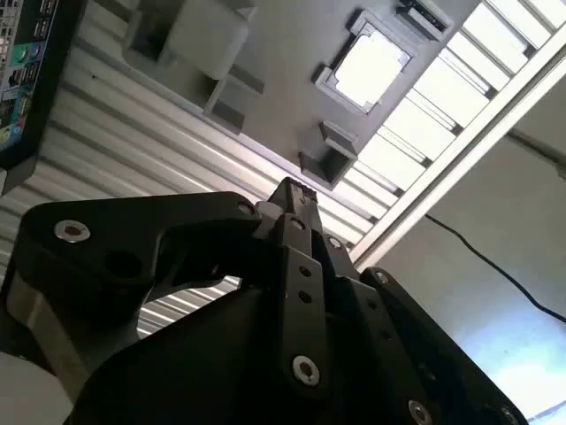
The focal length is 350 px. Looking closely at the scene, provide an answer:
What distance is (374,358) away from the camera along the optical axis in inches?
2.83

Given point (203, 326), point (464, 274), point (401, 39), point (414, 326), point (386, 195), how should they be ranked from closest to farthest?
1. point (203, 326)
2. point (414, 326)
3. point (401, 39)
4. point (386, 195)
5. point (464, 274)

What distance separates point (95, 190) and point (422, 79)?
32.8 cm

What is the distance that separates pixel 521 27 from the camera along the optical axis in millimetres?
281

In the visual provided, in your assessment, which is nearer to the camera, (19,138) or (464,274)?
(19,138)

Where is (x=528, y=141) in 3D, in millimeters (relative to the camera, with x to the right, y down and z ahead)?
(389, -112, 547)

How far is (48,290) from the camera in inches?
2.65

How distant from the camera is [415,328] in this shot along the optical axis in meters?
0.097

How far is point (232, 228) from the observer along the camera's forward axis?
0.103m

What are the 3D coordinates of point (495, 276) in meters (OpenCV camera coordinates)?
(0.951, 0.289, 1.546)

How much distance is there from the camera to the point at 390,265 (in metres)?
1.506

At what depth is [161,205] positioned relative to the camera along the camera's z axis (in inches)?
3.58

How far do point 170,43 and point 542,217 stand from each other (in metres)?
1.642

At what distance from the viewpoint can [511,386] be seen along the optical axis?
6.598 ft

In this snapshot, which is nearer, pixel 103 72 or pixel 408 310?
pixel 408 310

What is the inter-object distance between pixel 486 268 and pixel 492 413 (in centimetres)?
169.4

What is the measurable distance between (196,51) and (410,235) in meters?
1.397

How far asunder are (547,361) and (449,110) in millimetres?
2225

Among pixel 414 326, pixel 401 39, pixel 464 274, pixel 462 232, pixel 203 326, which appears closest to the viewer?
pixel 203 326

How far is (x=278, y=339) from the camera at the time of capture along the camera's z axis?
0.219ft

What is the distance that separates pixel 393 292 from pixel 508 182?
144.7cm

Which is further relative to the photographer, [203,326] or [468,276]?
[468,276]

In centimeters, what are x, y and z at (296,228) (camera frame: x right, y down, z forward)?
(0.5, 0.6, 11.4)
